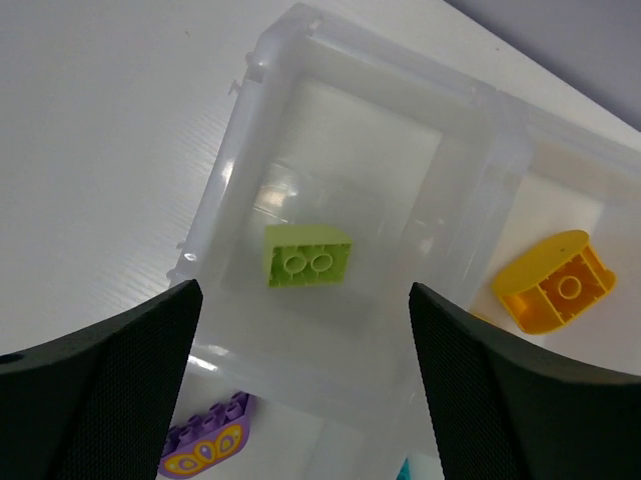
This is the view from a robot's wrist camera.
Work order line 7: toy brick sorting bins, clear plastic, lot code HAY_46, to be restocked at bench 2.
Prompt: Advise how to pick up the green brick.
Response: Grip it gently by two opposite sides

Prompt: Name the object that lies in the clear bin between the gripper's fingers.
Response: A lime green toy brick is in the clear bin.

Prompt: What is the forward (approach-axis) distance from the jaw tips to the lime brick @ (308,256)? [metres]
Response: roughly 0.045 meters

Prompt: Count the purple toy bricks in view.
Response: One

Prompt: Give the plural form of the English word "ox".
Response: The plural of "ox" is "oxen".

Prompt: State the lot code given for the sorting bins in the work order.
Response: The lot code for the sorting bins is HAY_46.

